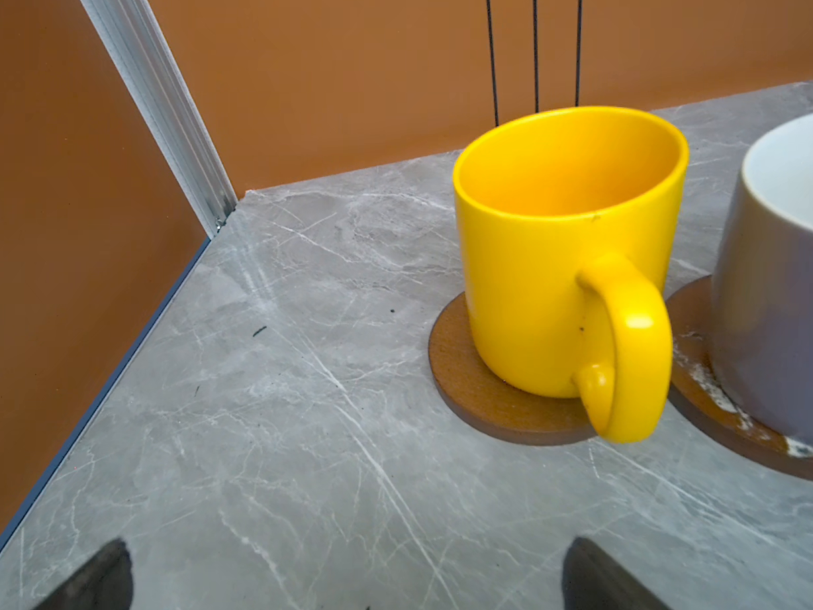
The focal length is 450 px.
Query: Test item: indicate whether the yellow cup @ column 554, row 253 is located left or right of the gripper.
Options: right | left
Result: right
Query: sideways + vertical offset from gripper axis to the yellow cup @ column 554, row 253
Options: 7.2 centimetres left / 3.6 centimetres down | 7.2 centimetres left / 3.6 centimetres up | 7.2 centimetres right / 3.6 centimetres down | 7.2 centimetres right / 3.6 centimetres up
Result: 7.2 centimetres right / 3.6 centimetres up
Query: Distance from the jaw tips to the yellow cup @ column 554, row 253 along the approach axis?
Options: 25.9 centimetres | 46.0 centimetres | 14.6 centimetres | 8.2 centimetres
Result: 8.2 centimetres
